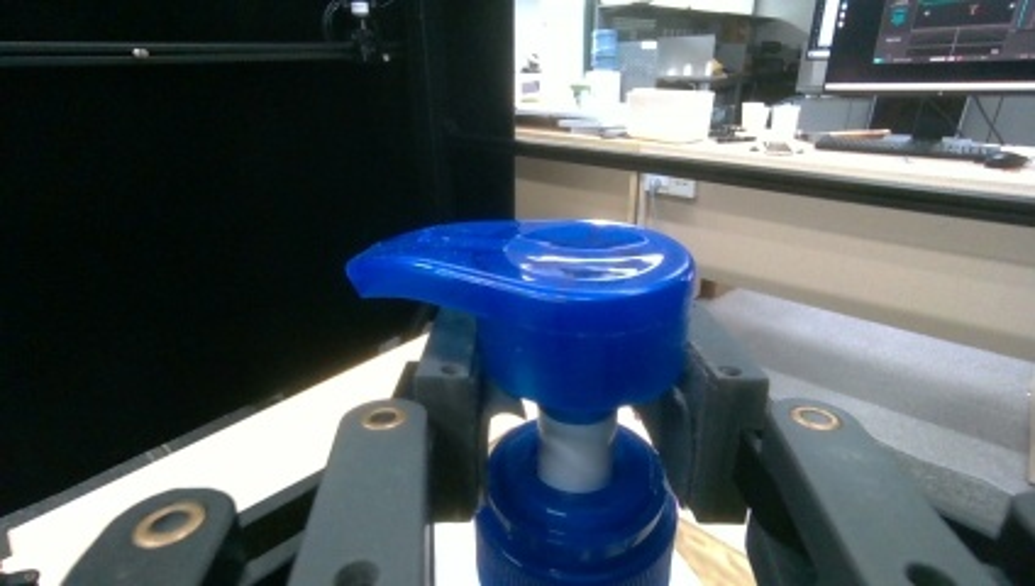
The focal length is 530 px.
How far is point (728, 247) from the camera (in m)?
1.594
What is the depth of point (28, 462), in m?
1.085
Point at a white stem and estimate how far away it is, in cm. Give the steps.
Position in the image: (574, 450)
Edge pixels: (539, 447), (607, 454)
Size in pixels = sqrt((607 - 539)^2 + (454 - 447)^2) = 68 px
Physical size ≈ 1.0 cm
Depth = focal length * physical size / size in pixels = 530 * 1.0 / 68 = 7.8 cm
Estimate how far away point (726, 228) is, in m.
1.576
